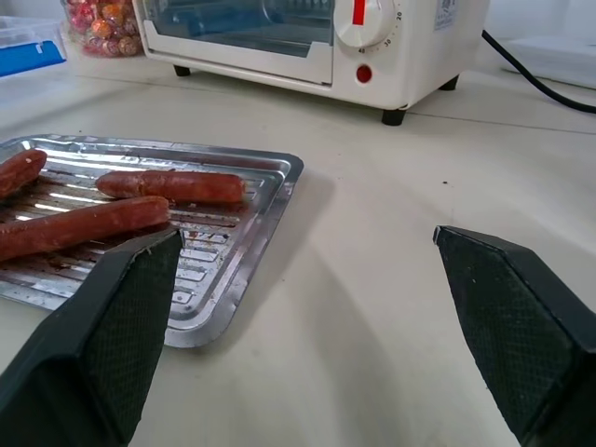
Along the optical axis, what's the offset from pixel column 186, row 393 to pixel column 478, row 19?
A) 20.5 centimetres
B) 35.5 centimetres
A
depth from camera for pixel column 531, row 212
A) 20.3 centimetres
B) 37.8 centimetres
A
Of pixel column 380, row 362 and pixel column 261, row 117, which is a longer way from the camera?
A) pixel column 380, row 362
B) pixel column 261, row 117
B
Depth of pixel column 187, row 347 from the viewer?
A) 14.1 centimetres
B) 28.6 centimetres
A
